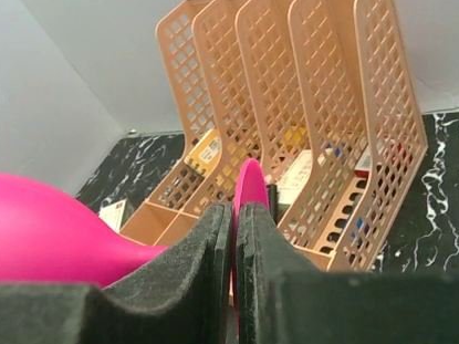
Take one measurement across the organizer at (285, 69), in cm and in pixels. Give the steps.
True span ≈ 36.6 cm
Edge pixels: (173, 89), (422, 126)
Span in pixels = sqrt((422 - 173)^2 + (126 - 89)^2) = 252 px
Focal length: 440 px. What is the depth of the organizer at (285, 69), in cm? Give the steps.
Depth = focal length * true span / span in pixels = 440 * 36.6 / 252 = 63.9 cm
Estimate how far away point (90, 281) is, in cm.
17.1
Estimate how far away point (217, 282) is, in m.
0.104
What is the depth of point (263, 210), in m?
0.132
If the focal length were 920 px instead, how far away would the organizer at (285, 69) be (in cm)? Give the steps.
Depth = focal length * true span / span in pixels = 920 * 36.6 / 252 = 133.6 cm
